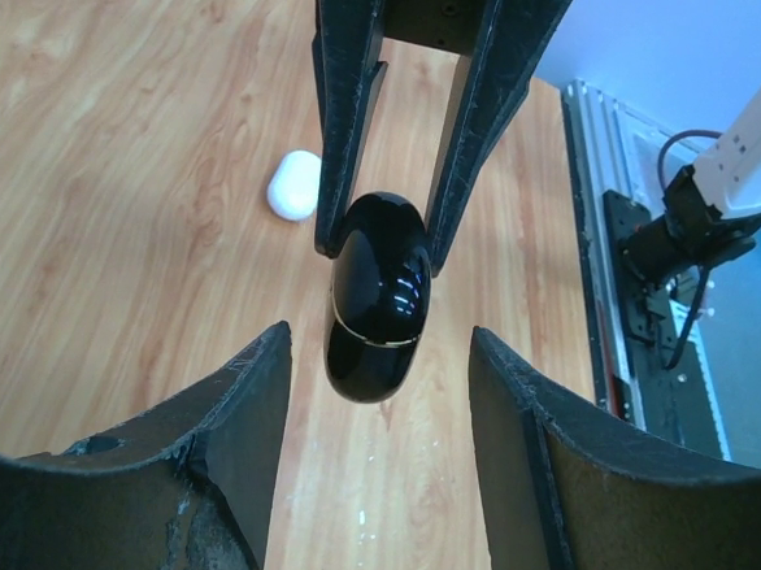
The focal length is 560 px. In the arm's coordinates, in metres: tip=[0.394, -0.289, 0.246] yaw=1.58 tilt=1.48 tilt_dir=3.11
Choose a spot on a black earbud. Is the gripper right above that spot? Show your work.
Black earbud: at (377, 310)
Where the gripper would land: (226, 501)
Offset right in the image ~ -0.011 m (as if seen from straight overhead; perspective puts the point's pixel right of the landing spot)
Offset up in the image ~ -0.008 m (as if seen from straight overhead; perspective puts the point's pixel above the landing spot)
Image right, in the arm's axes = (cos(yaw), sin(yaw)) = (cos(1.58), sin(1.58)) = (-0.009, 1.000)
Image up, in the arm's axes = (-sin(yaw), cos(yaw)) = (-1.000, -0.009)
Move = offset right * image right + offset up * image up = -0.011 * (-0.009, 1.000) + (-0.008) * (-1.000, -0.009) = (0.008, -0.011) m
Goal = tip + move = (0.394, -0.289) + (0.008, -0.011) = (0.402, -0.300) m
Distance to move = sqrt(0.008**2 + (-0.011)**2) = 0.014 m
Lined up (within 0.02 m)? 0.014 < 0.02, so yes
